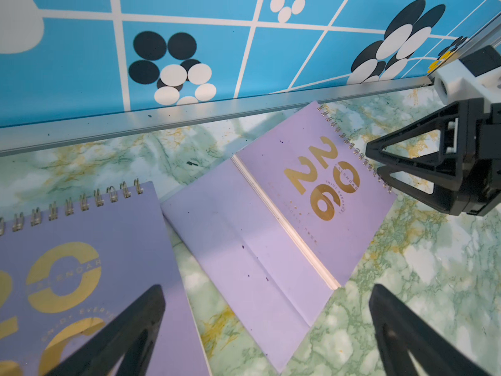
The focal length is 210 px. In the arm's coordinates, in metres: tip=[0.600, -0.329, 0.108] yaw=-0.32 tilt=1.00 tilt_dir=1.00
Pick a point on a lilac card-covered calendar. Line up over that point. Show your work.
Lilac card-covered calendar: at (276, 221)
Going straight down, the gripper lands at: (226, 295)
Gap right in the image: about 0.044 m
Gap up in the image: about 0.059 m
Image right, in the arm's axes = (cos(yaw), sin(yaw)) = (cos(-0.32), sin(-0.32)) = (0.949, -0.315)
Image up, in the arm's axes = (-sin(yaw), cos(yaw)) = (0.315, 0.949)
Move = gap right * image right + gap up * image up = 0.044 * (0.949, -0.315) + 0.059 * (0.315, 0.949) = (0.060, 0.042) m
New position = tip + move = (0.600, -0.329) + (0.060, 0.042) = (0.660, -0.287) m
Length of the move = sqrt(0.060^2 + 0.042^2) = 0.073 m
Already lined up (within 0.02 m)? 0.073 >= 0.02, so no
